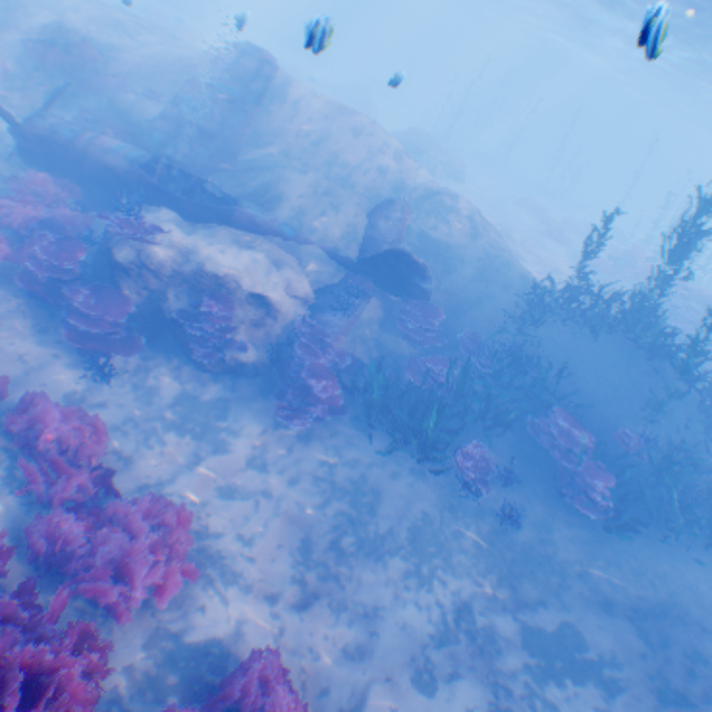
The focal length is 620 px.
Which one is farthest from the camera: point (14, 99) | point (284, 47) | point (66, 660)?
point (284, 47)

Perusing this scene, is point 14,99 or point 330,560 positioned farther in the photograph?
point 14,99

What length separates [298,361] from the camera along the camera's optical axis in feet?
44.1

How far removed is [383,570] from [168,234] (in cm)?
779

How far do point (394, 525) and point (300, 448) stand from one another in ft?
7.98

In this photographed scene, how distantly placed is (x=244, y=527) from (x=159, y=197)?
337 inches

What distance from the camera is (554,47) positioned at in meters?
62.6

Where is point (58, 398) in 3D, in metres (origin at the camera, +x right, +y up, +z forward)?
(-5.04, -0.63, 11.73)

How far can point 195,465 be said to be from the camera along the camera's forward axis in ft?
38.6

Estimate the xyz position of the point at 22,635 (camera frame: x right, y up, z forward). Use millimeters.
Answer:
(-2918, -2438, 6404)

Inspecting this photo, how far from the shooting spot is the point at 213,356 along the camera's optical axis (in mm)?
12809

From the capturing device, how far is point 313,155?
19.8 m

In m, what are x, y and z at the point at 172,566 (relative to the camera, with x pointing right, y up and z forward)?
(-2.28, -2.63, 8.81)

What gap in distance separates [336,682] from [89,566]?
11.4 feet

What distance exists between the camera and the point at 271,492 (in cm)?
1186

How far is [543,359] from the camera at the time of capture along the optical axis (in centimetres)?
1495

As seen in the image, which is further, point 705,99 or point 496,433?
point 705,99

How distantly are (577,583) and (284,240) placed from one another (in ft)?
32.2

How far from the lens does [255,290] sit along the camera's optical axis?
13341 mm

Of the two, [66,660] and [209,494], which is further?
[209,494]

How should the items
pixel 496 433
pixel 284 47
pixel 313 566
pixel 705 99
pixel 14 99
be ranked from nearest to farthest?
pixel 313 566 < pixel 496 433 < pixel 14 99 < pixel 705 99 < pixel 284 47

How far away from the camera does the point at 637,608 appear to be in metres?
10.5

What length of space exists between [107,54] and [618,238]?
36.3 metres
